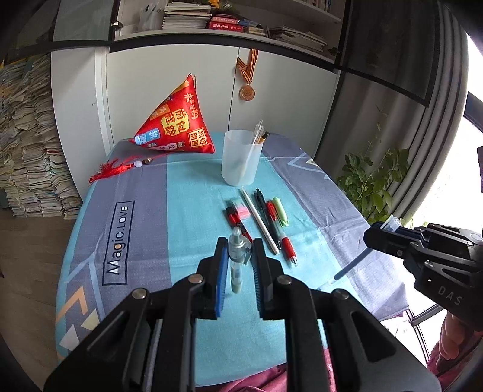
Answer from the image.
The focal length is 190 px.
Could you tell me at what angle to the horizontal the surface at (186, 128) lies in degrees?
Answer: 75
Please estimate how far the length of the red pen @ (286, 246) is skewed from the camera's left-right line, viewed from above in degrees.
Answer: 78
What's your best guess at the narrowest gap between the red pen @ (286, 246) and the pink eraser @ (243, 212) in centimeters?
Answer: 3.6
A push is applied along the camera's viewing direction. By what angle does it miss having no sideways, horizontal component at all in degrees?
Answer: 50
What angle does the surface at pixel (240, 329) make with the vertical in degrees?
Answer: 90
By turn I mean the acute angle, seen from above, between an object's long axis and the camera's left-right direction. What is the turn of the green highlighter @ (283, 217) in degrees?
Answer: 80
